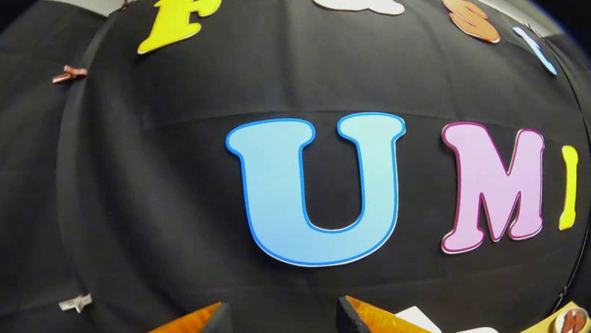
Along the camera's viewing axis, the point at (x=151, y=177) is 43.1 centimetres out.
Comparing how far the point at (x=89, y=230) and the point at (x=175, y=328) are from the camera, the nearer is the point at (x=175, y=328).
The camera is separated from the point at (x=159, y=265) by 40.8 centimetres.
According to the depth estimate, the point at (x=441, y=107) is 40.7 centimetres from the camera.
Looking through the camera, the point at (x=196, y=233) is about 41.8 centimetres away.
